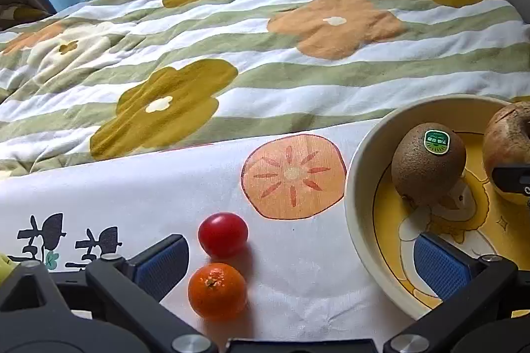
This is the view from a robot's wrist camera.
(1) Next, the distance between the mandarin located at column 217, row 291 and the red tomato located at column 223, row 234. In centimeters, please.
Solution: 4.2 cm
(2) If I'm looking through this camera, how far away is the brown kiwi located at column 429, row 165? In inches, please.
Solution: 9.1 in
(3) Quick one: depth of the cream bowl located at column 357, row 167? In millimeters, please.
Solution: 243 mm
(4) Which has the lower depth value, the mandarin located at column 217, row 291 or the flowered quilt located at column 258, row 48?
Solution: the mandarin
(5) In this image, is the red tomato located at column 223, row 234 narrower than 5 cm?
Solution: yes
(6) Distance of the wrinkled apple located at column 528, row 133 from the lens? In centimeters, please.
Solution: 21.3 cm
